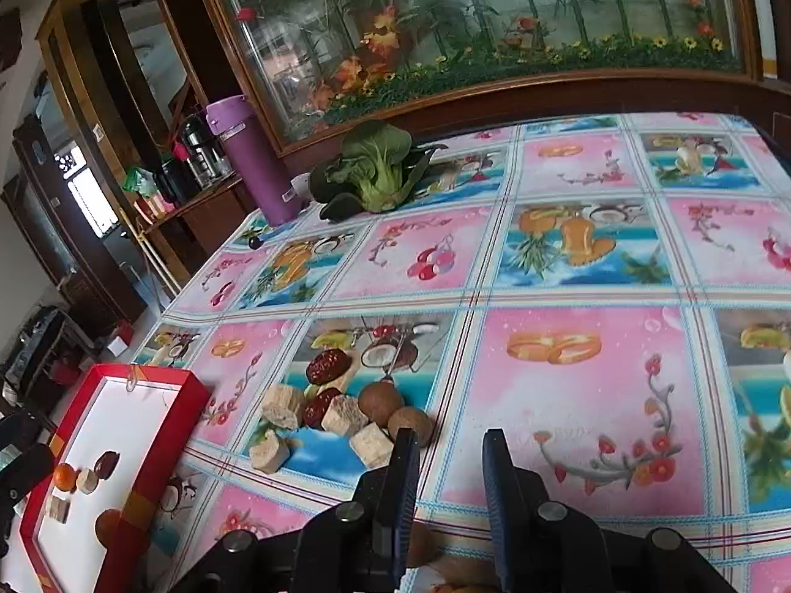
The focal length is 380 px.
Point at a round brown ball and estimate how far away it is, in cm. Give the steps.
Location: (381, 398)
Edges: (367, 416), (392, 385)
Size in pixels = √((392 - 367)² + (416 - 385)²) = 40 px
Real size ≈ 2.2 cm
Depth = focal length × real size / size in pixels = 380 × 2.2 / 40 = 20.9 cm
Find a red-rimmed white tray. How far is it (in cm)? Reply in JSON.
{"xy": [136, 412], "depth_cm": 28.3}
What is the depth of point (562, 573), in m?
0.060
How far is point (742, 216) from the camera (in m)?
0.242
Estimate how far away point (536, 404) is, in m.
0.189
